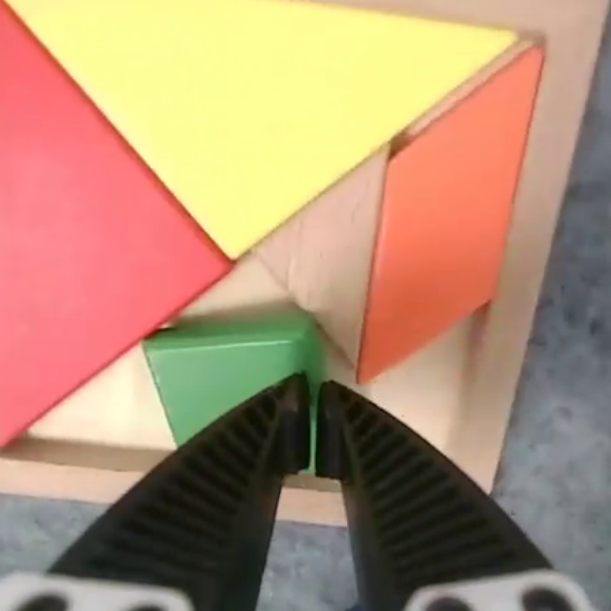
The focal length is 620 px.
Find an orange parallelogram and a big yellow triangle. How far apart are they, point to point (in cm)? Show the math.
Orange parallelogram: at (443, 228), depth ≈ 12.4 cm
Big yellow triangle: at (252, 105), depth ≈ 11.7 cm
Offset across the image ≈ 4.4 cm
Depth offset = 12.4 - 11.7 = 0.7 cm
Straight-line distance = √(offset across the image² + depth offset²) = √(4.4² + 0.7²) = 4.5 cm
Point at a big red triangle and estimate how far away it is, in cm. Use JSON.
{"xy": [60, 228], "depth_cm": 12.4}
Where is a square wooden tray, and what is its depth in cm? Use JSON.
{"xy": [563, 174], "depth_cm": 12.3}
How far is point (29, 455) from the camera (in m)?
0.144
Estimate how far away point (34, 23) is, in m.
0.113
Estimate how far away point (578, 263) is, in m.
0.135
